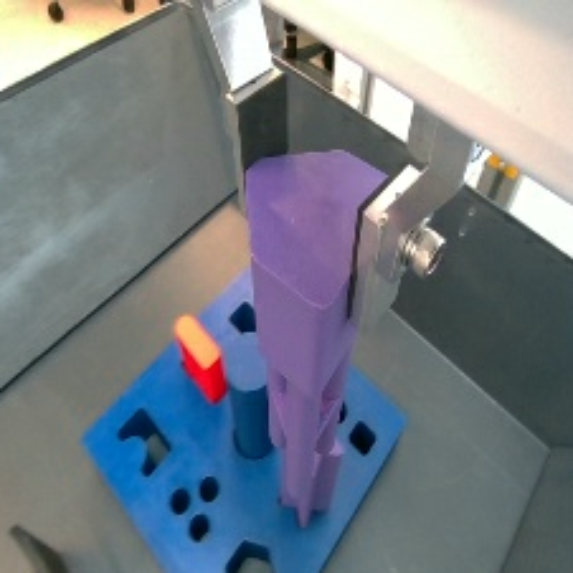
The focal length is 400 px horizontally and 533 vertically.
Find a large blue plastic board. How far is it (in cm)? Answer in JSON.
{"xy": [211, 518], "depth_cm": 35.0}
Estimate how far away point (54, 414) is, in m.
0.442
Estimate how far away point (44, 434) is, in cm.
43.1
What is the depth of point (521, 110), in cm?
6.3
